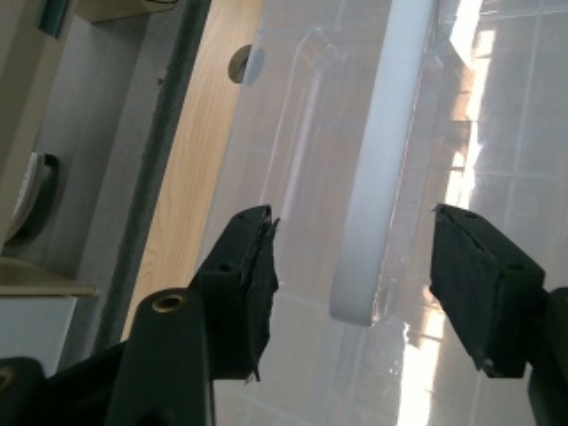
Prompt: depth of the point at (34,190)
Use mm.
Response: Approximately 1675 millimetres.

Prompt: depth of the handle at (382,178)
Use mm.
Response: Approximately 105 millimetres.

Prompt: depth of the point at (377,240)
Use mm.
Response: Approximately 103 millimetres.

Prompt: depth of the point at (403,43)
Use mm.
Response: Approximately 112 millimetres.

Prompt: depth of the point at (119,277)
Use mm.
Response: Approximately 1401 millimetres.

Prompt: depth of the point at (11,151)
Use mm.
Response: Approximately 1191 millimetres.

